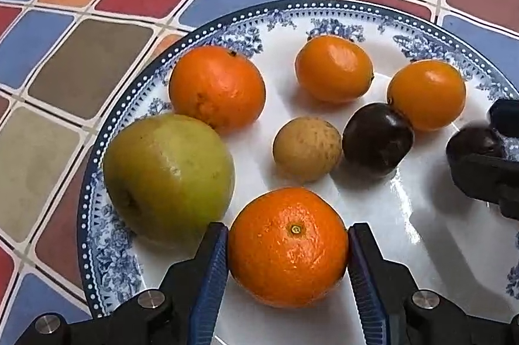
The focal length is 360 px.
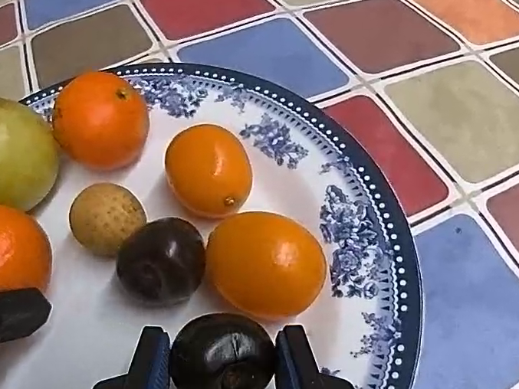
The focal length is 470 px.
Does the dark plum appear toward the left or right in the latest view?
Left.
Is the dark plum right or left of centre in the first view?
Right.
